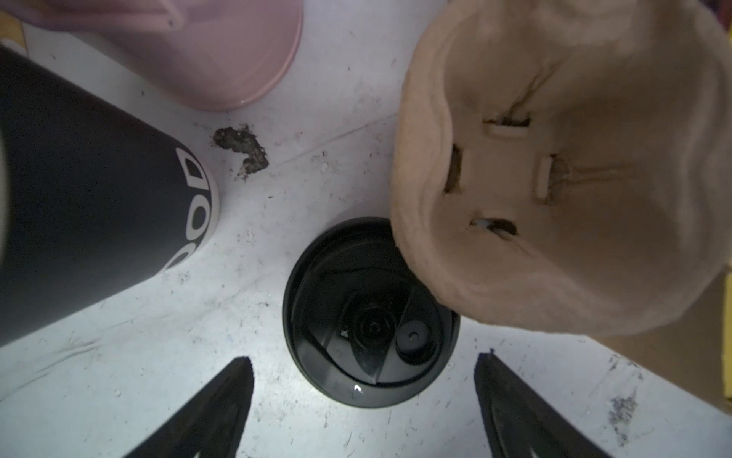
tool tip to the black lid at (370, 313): 2.4 cm.
